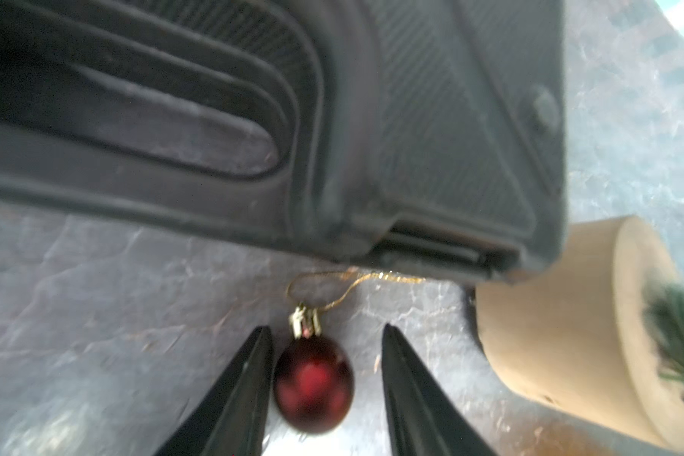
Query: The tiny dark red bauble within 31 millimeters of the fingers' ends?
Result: yes
